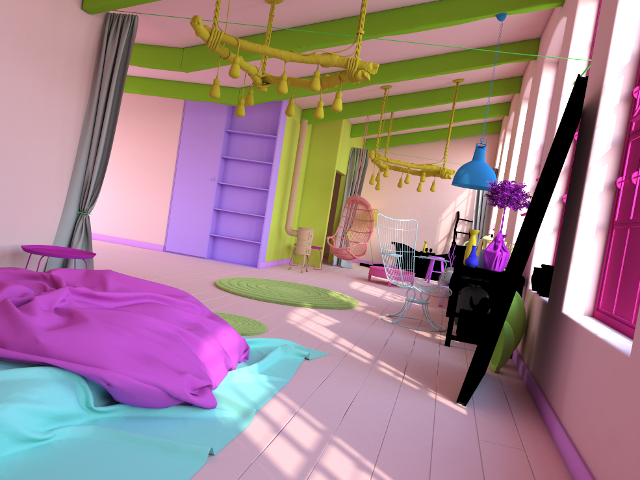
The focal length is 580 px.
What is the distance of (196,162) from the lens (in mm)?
10385

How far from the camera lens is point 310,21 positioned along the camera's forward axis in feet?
22.7

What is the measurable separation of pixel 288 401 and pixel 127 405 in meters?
0.95

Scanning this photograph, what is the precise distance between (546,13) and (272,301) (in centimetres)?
508

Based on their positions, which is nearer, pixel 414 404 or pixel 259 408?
pixel 259 408

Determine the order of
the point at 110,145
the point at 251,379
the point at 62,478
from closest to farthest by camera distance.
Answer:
the point at 62,478 → the point at 251,379 → the point at 110,145

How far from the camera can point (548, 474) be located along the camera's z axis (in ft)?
9.30

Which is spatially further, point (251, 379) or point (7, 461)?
point (251, 379)

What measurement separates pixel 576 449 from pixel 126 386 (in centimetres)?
226

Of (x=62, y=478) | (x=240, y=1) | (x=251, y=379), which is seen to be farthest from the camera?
(x=240, y=1)

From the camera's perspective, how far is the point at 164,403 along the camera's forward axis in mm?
2768

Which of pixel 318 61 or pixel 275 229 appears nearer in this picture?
pixel 318 61

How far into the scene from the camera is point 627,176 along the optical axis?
364 cm

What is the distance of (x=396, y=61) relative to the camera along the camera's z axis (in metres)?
8.80

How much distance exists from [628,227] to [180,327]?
8.91 ft

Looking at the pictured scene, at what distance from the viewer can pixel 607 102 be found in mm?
3812

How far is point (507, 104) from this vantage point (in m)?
12.3

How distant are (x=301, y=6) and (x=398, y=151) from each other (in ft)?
29.0

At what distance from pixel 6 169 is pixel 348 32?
408 centimetres

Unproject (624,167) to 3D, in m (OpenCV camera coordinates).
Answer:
(1.97, -0.47, 3.71)

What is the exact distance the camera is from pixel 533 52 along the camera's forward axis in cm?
838

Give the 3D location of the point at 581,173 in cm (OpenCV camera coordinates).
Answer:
(182, -46, 400)

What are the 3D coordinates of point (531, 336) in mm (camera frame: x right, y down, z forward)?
(1802, 821, 4891)
